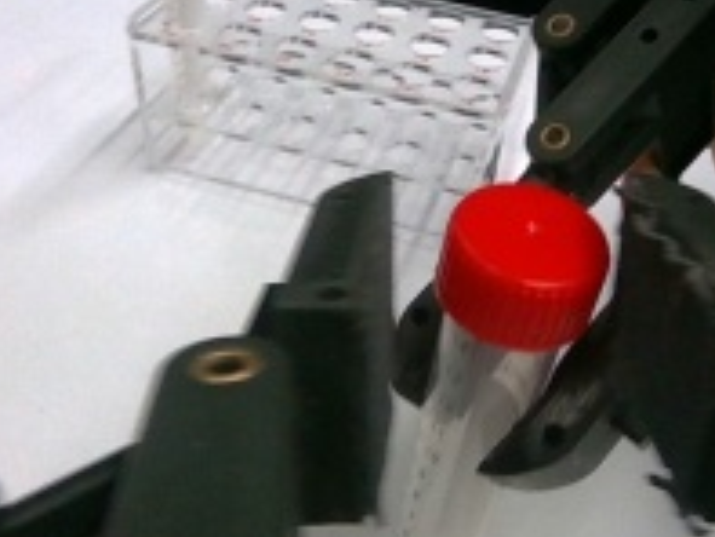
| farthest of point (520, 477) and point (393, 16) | point (393, 16) |
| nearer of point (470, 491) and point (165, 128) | point (470, 491) |
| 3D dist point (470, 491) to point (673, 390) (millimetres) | 52 |
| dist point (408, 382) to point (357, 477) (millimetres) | 48 |
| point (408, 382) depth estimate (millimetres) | 127 |
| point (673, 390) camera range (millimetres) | 79 |
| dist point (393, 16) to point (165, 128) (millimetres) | 111 |
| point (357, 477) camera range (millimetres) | 80 |
